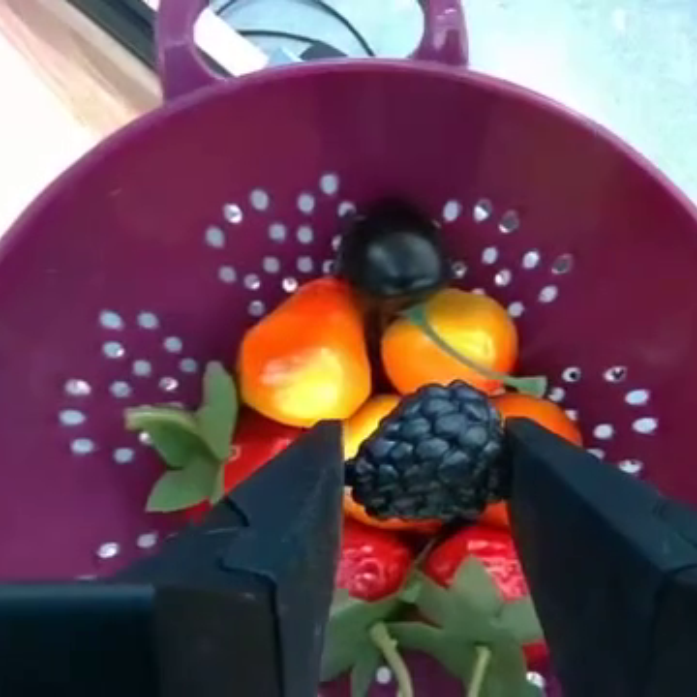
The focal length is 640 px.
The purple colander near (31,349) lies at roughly 0.112 metres from the camera.
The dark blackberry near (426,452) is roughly 0.023 metres across.
